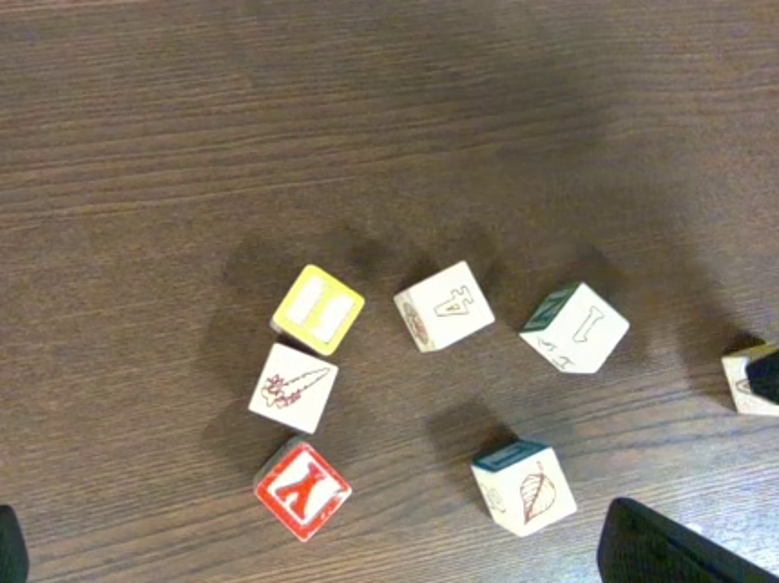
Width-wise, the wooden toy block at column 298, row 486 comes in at 33 mm.
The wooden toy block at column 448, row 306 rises 31 mm from the work surface.
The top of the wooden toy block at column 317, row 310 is 32 mm above the work surface.
